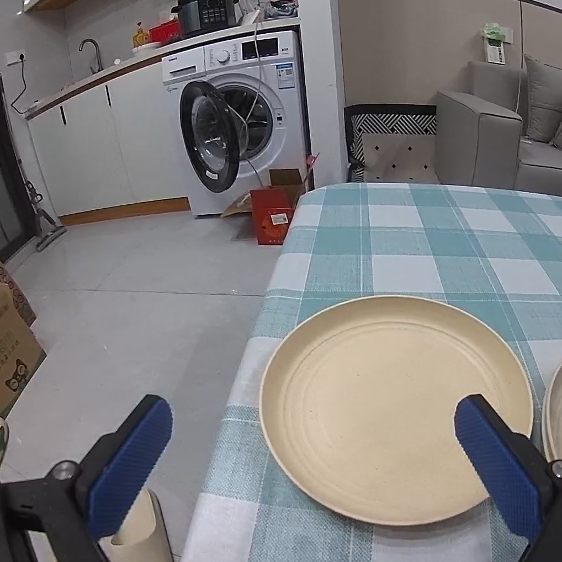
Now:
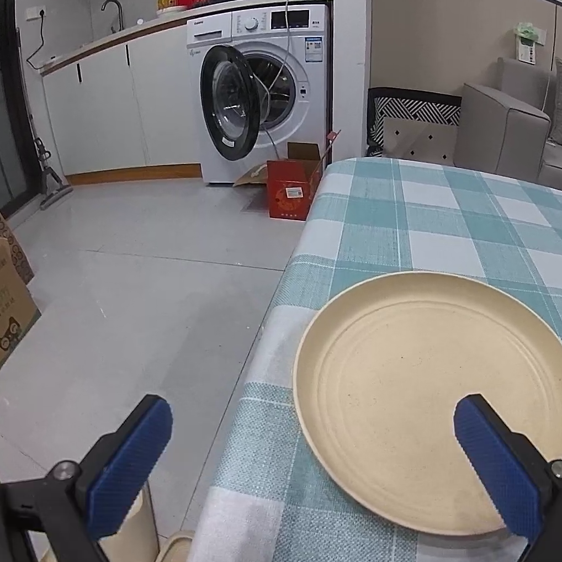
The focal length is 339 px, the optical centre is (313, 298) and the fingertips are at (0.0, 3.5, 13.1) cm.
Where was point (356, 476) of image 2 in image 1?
[318, 480]
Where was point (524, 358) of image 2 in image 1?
[475, 365]
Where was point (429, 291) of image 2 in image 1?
[383, 313]
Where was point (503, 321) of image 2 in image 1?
[455, 333]
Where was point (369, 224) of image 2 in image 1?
[335, 252]
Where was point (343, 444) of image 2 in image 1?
[306, 453]
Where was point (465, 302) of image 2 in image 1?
[417, 320]
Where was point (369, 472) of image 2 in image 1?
[330, 476]
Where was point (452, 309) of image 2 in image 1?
[405, 327]
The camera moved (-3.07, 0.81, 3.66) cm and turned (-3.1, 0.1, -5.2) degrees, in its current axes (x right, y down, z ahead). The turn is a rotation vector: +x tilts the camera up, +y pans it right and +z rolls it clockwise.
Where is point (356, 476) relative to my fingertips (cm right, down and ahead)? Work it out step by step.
Same point in image 1: (318, 480)
Lens distortion: too large to triangulate
Estimated depth ≈ 15.7 cm
Right of the camera ≈ 2.2 cm
Down from the camera ≈ 9.2 cm
Offset = (right, down, depth) − fingertips = (2.2, 9.2, 15.7) − (0.0, 3.5, 13.1) = (2.2, 5.7, 2.6) cm
Is that point where the fingertips would close? no
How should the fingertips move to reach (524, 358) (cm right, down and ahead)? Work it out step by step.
Same point in image 1: (475, 365)
Lens distortion: too large to triangulate
Estimated depth ≈ 21.2 cm
Right of the camera ≈ 15.6 cm
Down from the camera ≈ 4.4 cm
Offset = (right, down, depth) − fingertips = (15.6, 4.4, 21.2) − (0.0, 3.5, 13.1) = (15.6, 0.9, 8.1) cm
Is that point where the fingertips would close? no
